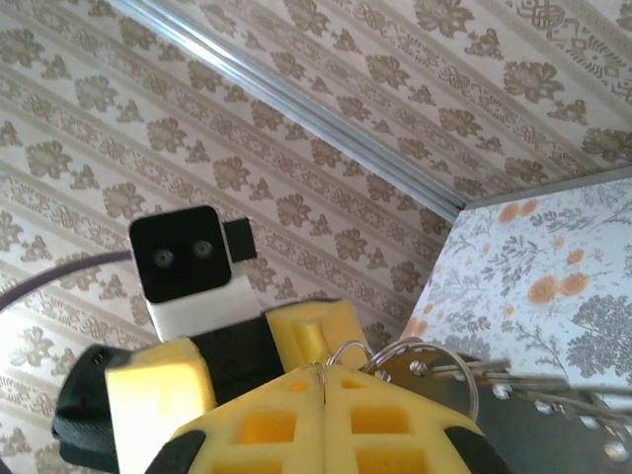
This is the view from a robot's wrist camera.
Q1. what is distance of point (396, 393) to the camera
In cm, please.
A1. Somewhere near 7 centimetres.

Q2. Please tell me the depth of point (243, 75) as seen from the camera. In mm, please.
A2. Roughly 722 millimetres from the viewpoint.

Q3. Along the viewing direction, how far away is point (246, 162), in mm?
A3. It's about 736 millimetres away.

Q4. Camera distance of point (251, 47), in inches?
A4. 27 inches, roughly.

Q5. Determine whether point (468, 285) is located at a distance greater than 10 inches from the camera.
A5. yes

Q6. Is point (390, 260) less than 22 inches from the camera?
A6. no

